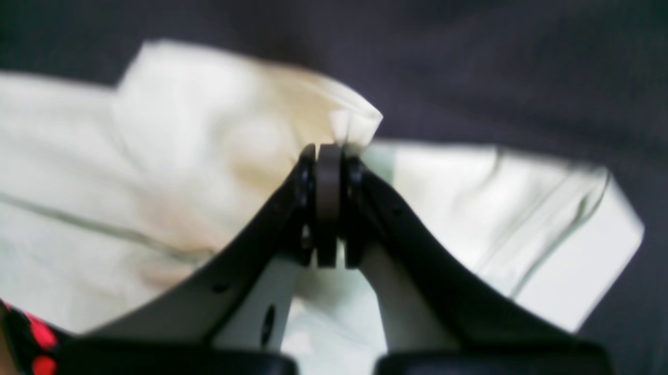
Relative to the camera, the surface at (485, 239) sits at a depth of 16.8 cm.
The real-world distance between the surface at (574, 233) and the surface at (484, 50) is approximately 11.4 cm.
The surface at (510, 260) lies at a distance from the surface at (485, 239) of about 2.0 cm.
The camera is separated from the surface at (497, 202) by 16.1 cm.
